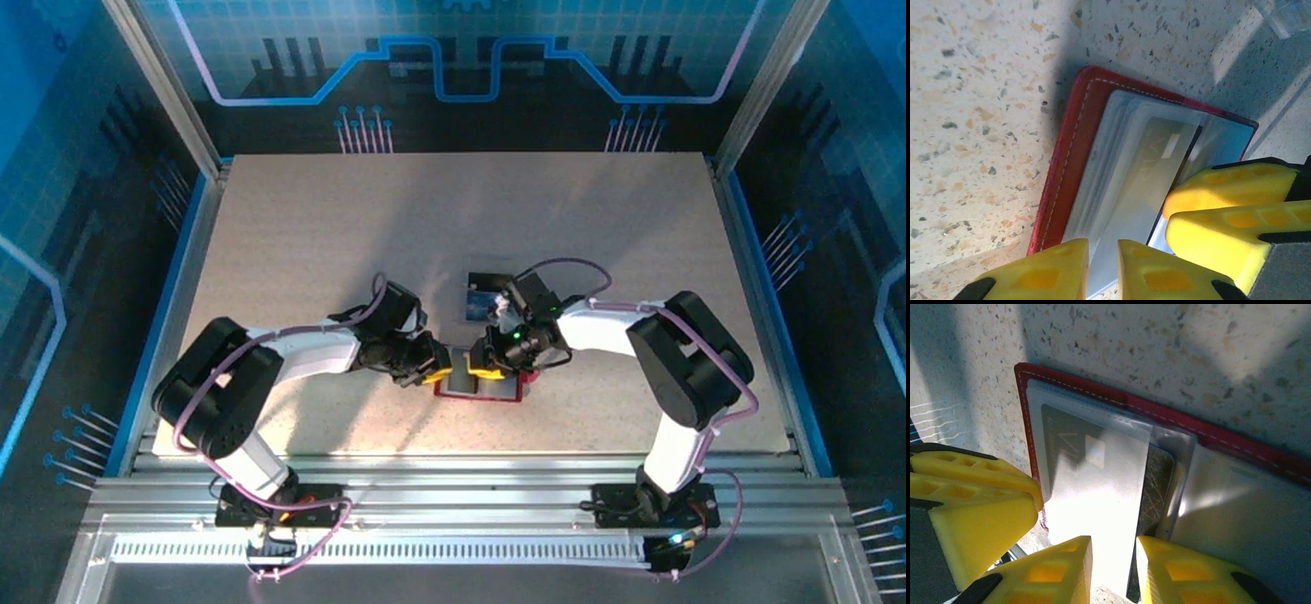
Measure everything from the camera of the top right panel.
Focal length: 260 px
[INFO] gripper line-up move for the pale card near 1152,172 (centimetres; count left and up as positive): [-2.2, 1.5]
